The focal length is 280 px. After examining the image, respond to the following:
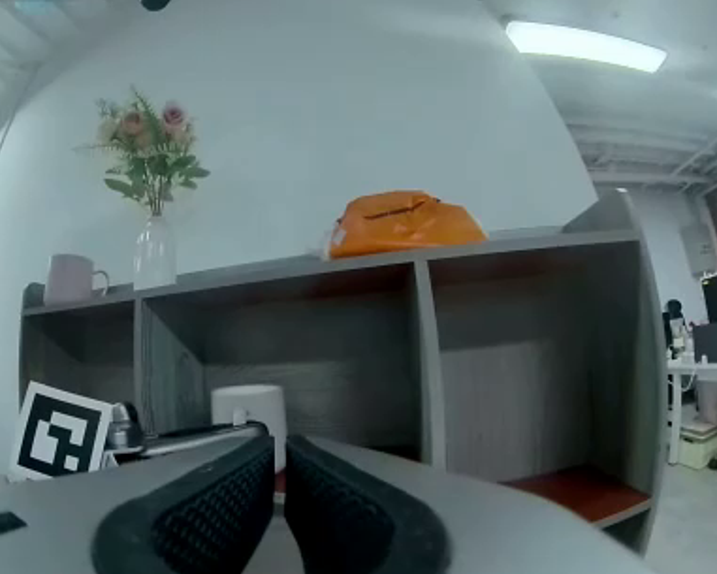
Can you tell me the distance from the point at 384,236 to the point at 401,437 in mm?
255

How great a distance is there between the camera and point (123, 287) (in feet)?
1.34

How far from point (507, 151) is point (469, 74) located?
190 mm

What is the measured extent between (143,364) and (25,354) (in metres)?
0.31

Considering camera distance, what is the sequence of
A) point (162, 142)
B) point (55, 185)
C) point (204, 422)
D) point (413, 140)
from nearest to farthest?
point (162, 142) → point (204, 422) → point (413, 140) → point (55, 185)

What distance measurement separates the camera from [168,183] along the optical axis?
35.4 centimetres

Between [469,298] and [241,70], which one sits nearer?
[469,298]

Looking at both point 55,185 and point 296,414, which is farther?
point 55,185

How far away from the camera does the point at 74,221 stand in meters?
0.48

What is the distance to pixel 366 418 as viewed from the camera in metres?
0.36

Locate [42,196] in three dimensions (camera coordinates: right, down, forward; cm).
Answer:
(-92.9, -29.7, 50.8)

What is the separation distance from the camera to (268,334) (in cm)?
38.6

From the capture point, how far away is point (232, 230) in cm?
42.9

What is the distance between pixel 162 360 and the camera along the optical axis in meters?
0.29

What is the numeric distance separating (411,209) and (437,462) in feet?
0.81

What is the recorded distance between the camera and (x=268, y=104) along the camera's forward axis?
1.599 ft

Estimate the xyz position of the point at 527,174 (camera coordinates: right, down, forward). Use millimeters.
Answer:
(277, -178, 432)

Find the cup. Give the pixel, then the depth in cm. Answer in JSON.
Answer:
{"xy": [249, 411], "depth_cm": 25.1}
